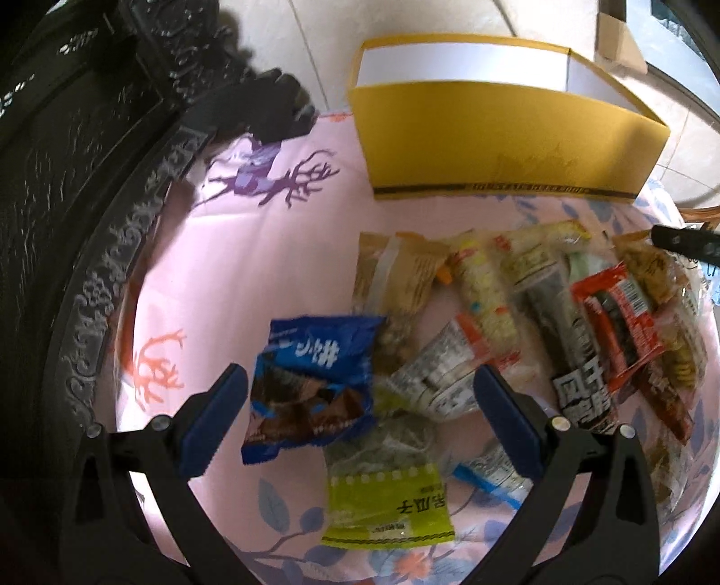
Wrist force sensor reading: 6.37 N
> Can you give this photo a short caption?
A robot gripper above assorted snack packets on a pink patterned cloth, with a yellow box behind them.
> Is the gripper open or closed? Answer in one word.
Open
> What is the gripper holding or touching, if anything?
The gripper doesn't appear to be holding anything.
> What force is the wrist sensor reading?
The wrist force sensor reads 6.37 N.
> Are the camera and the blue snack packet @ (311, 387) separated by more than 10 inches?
No
